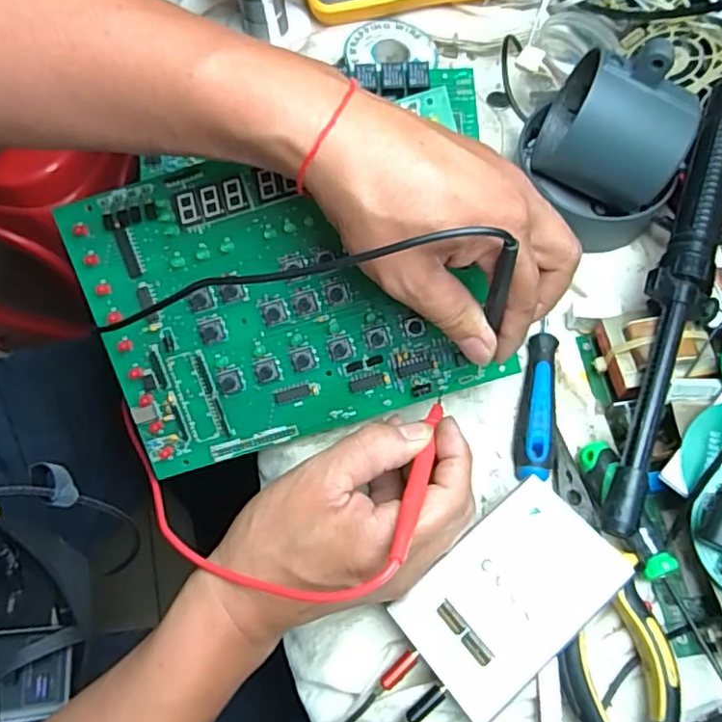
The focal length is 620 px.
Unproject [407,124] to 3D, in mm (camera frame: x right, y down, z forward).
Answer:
(19, -98, 255)

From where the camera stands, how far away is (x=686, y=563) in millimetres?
339

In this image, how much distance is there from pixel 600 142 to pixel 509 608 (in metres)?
0.271

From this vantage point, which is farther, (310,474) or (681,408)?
(681,408)

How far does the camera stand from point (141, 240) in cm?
34.2

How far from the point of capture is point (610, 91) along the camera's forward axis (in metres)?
0.355

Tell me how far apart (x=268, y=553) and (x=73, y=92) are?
210 mm

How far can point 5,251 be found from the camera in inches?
40.61

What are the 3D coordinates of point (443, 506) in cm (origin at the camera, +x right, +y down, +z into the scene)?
(3.8, 6.6, 28.5)

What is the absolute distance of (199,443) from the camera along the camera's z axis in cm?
36.5

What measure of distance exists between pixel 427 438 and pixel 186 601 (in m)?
0.136

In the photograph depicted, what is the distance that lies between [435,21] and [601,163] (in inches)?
8.68

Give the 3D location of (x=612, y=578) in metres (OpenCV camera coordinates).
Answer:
(0.121, 0.104, 0.297)

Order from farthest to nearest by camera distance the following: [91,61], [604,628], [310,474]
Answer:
[604,628] → [310,474] → [91,61]

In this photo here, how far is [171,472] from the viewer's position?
37.0 cm

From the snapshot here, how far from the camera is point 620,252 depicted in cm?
42.4

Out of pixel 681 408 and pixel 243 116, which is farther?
pixel 681 408

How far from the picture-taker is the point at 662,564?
31.7cm

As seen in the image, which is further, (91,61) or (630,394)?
(630,394)

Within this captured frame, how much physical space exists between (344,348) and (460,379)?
0.222 ft

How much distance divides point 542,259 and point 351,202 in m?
0.098

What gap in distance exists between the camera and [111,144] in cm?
26.9

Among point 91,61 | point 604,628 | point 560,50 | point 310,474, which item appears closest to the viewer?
point 91,61
